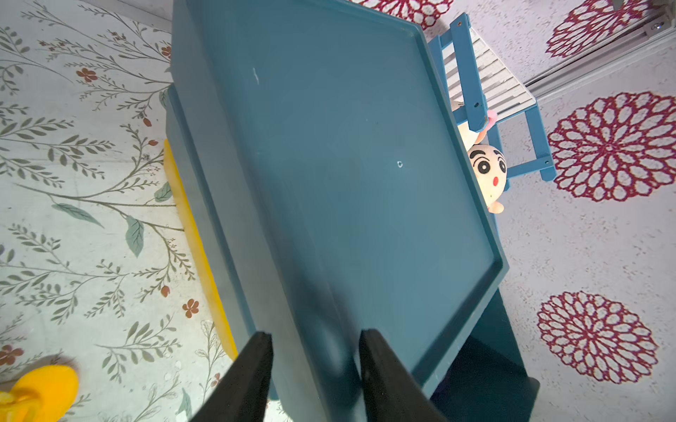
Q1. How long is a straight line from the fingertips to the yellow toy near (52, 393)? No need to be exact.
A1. The gap between the jaw tips and the yellow toy near (52, 393) is about 24 centimeters.

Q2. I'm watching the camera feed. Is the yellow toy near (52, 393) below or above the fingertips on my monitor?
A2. In the image, the yellow toy near (52, 393) is below the fingertips.

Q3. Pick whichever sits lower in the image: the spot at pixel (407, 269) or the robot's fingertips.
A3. In the image, the robot's fingertips appear lower than the spot at pixel (407, 269).

